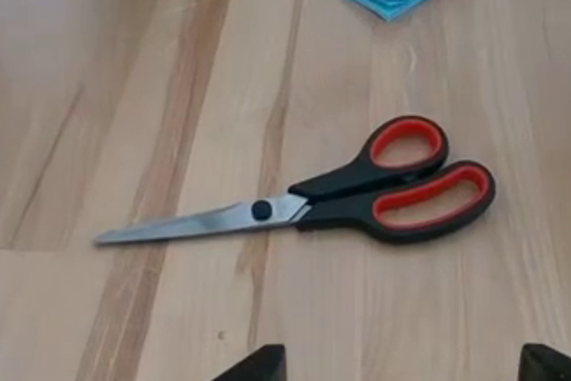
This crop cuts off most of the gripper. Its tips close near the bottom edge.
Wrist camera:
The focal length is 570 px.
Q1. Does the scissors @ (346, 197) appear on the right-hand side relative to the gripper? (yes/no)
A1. no

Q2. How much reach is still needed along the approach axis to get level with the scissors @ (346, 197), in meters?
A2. 0.184 m

